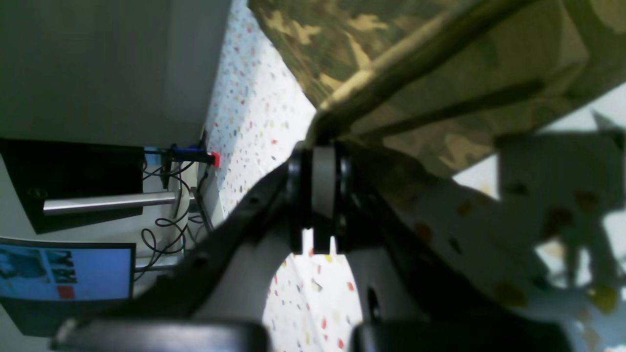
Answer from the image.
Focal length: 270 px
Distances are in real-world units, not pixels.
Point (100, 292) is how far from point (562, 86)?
1.095 m.
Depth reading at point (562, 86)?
0.103 m.
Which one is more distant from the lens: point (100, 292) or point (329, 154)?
Point (100, 292).
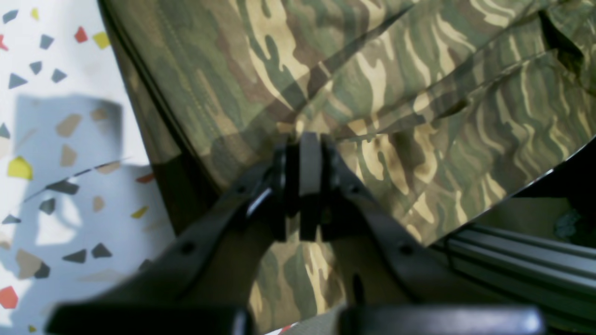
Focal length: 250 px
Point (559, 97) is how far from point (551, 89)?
0.016 m.
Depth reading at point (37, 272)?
0.122 m.
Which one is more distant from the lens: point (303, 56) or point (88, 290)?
Point (303, 56).
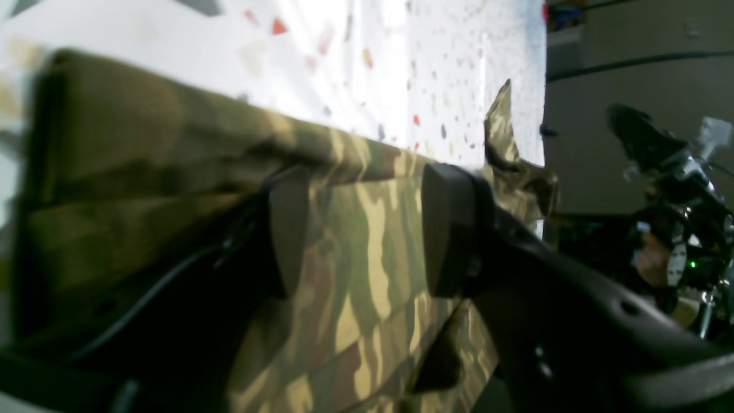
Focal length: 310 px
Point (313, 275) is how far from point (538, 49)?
0.937 m.
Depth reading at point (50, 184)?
0.072 m.
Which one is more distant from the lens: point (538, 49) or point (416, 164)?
Point (538, 49).
